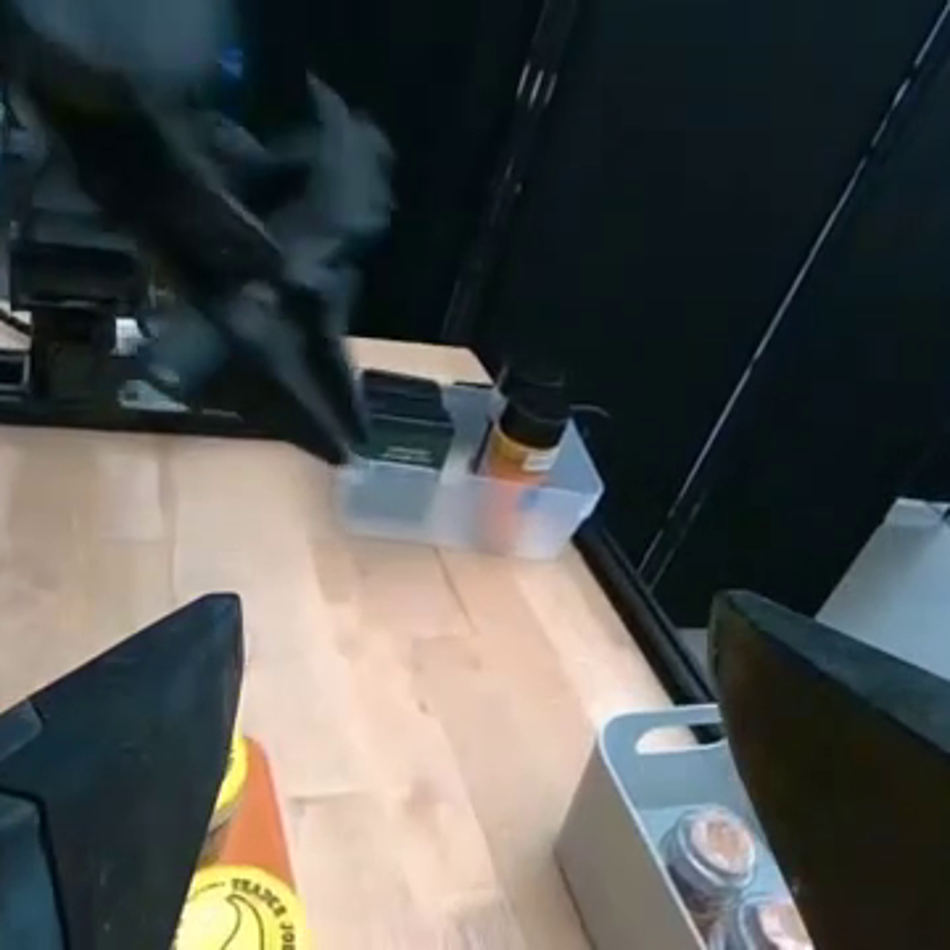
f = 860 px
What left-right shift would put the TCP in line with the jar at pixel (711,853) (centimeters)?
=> right: 12.8
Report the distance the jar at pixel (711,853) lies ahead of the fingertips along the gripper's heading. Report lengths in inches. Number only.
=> 7.8
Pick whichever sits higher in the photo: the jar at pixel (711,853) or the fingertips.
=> the fingertips
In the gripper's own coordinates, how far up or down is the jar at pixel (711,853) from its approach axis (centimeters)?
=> down: 23.1
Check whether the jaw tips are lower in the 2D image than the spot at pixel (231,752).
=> no
